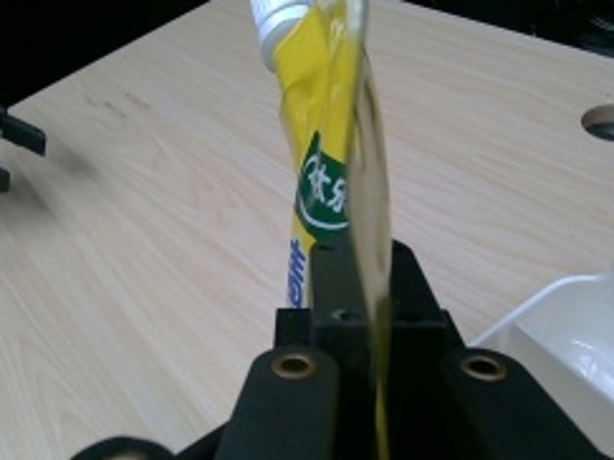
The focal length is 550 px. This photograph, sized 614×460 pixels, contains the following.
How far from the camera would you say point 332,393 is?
2.60 inches

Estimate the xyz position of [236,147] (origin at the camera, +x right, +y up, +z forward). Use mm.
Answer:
(-65, 76, 507)

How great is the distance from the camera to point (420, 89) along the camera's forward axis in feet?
1.683

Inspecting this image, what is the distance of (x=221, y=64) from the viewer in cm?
62.2

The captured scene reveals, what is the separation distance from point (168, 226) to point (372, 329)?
15.45 inches

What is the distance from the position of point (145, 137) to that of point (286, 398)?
0.523 m

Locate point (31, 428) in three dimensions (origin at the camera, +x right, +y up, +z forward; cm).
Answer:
(-17.6, -12.7, 34.4)

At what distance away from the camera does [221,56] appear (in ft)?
2.081

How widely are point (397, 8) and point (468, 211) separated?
333 mm

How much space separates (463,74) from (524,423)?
0.502 m

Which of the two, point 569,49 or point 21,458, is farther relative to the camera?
point 569,49

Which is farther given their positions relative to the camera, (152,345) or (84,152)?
(84,152)

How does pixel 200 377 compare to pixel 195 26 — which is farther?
pixel 195 26

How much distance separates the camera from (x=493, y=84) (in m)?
0.498

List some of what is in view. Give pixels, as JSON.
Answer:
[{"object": "pouch", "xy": [334, 147]}]

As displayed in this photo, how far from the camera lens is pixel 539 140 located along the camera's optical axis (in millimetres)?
436

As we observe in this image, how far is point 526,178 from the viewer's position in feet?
1.346

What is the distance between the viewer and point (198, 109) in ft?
1.850
